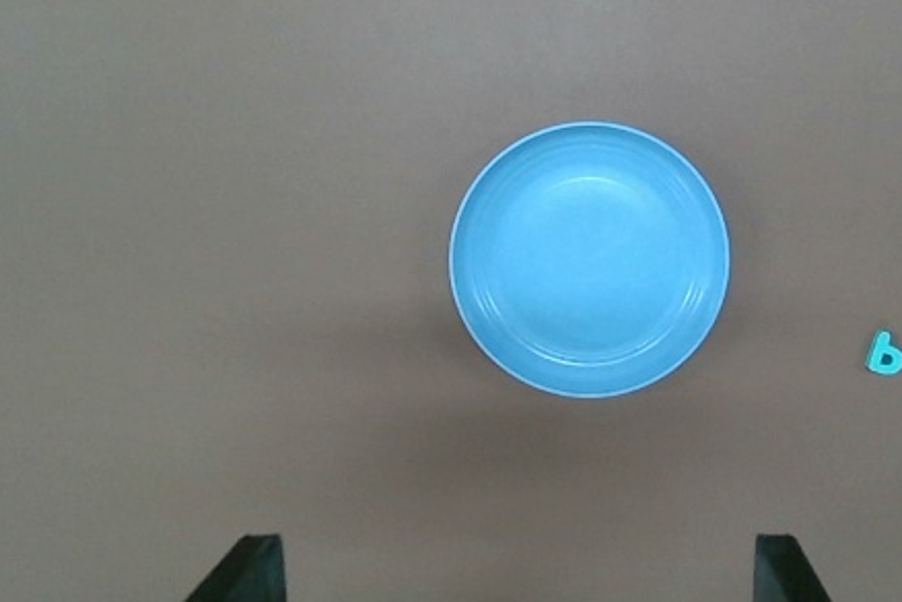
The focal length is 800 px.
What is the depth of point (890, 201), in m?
0.585
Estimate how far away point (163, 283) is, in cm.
58.5
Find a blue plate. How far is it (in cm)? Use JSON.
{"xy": [592, 250], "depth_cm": 58.1}
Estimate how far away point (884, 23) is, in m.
0.566
